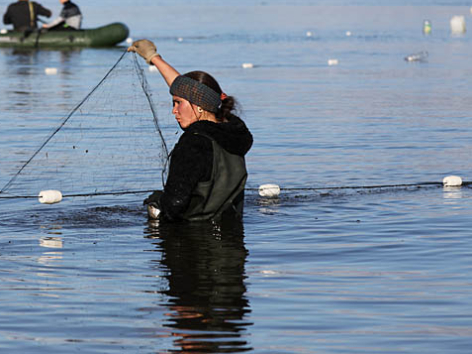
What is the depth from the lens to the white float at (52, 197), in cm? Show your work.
Opposite edges: (37, 197), (63, 197)
Physical size parallel to the image plane ≈ 30.1 cm
Size in the image = 63 - 37 = 26 px
Focal length ≈ 1100 px
Depth = focal length × physical size / size in the image = 1100 × 30.1 / 26 = 1273.5 cm
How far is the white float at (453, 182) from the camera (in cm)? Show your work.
Opposite edges: (442, 182), (462, 180)
Physical size parallel to the image plane ≈ 27.5 cm
Size in the image = √((462 - 442)² + (182 - 180)²) = 20 px
Depth = focal length × physical size / size in the image = 1100 × 27.5 / 20 = 1512.5 cm
